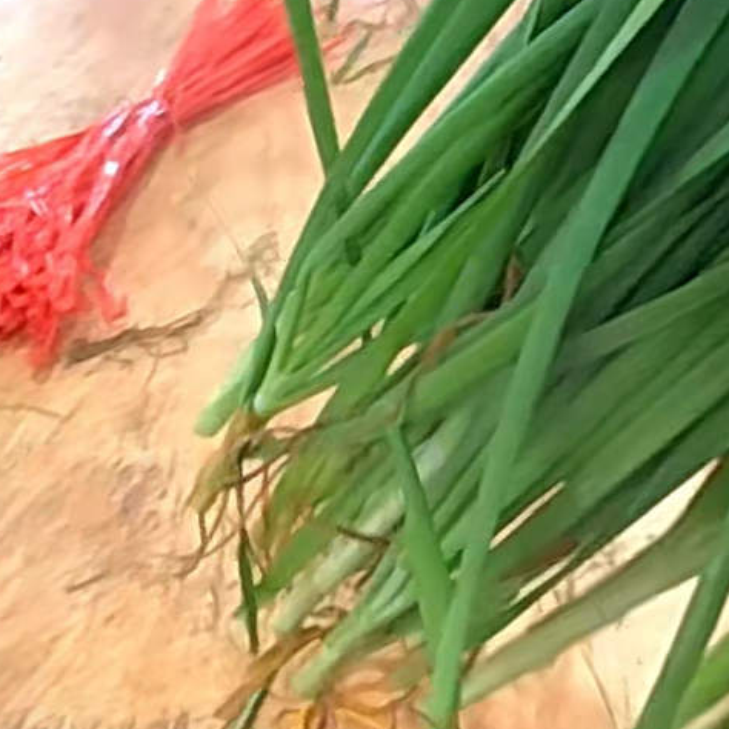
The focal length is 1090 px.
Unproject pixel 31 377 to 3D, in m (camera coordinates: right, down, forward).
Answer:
(-0.152, 0.006, 0.489)

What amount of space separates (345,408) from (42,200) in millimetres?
348

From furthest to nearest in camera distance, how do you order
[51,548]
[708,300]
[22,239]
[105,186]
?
[105,186]
[22,239]
[51,548]
[708,300]

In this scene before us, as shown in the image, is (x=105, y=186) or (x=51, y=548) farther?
(x=105, y=186)

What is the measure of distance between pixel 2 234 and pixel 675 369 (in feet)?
1.248

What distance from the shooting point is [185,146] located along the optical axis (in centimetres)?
61.9

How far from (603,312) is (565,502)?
0.115 feet

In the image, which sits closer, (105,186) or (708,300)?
(708,300)

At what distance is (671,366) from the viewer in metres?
0.200

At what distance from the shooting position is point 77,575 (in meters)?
0.411

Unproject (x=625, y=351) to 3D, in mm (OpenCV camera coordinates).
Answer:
(47, -2, 203)

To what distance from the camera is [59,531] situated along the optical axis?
16.84 inches

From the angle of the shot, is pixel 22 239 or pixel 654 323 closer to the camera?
pixel 654 323

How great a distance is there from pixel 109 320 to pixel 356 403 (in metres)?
0.313

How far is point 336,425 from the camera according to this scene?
0.766 ft

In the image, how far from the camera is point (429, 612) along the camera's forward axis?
0.675 feet

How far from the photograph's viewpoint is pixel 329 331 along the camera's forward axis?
0.239m

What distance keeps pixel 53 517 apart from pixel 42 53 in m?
0.399

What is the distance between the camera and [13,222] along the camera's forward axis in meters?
0.509

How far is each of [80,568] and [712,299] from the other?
28.9 cm

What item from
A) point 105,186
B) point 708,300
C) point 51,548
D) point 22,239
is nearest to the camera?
point 708,300

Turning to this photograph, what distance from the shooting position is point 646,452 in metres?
0.201

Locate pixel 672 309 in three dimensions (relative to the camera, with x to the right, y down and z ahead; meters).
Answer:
(0.054, -0.009, 0.200)
